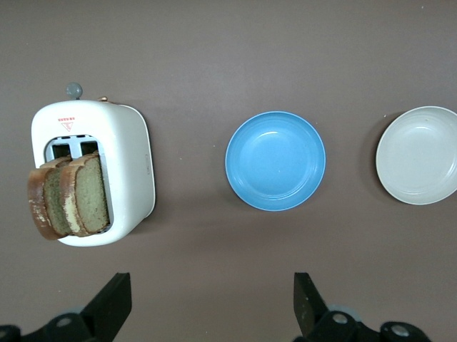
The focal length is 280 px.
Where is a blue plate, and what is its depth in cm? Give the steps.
Position in the image: (275, 156)
Endpoints: (226, 161), (325, 161)
Span in the image = 325 - 226 = 99 px
Actual span ~ 19.8 cm
Depth = focal length * actual span / span in the image = 280 * 19.8 / 99 = 56.0 cm
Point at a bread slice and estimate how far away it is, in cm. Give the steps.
Position in the image: (43, 188)
Endpoints: (49, 162), (49, 239)
Span in the image = 239 - 162 = 77 px
Actual span ~ 10.3 cm
Depth = focal length * actual span / span in the image = 280 * 10.3 / 77 = 37.5 cm
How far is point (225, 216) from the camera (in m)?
0.59
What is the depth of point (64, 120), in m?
0.39
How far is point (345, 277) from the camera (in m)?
0.61
